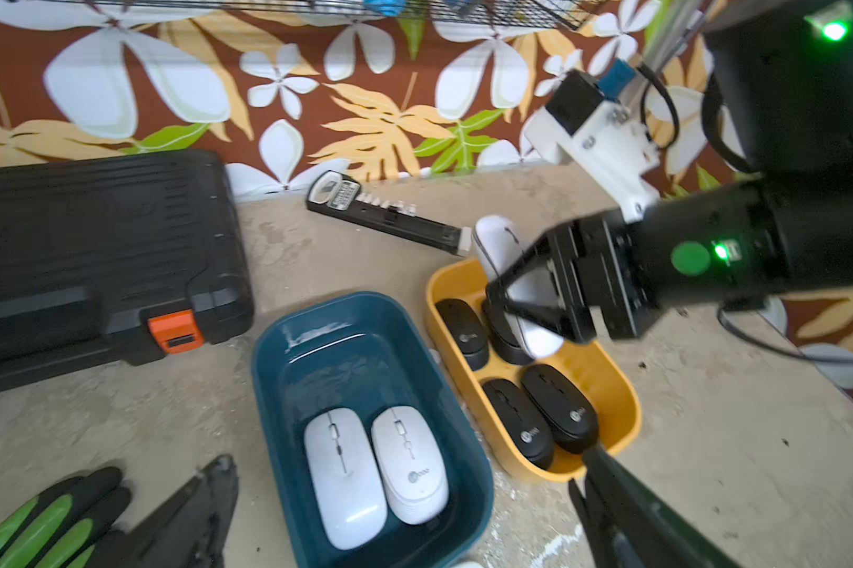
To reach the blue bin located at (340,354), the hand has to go left.
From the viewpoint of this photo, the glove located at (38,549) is 0.263 m away.
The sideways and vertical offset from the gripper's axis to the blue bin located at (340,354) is 0.088 m left and 0.178 m down.
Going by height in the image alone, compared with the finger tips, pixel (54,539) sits lower.
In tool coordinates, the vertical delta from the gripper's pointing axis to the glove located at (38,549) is 0.203 m down.
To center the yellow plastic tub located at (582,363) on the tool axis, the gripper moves 0.201 m right and 0.195 m down.
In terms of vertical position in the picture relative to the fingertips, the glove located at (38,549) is further down.
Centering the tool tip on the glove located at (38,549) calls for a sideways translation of 0.282 m left.
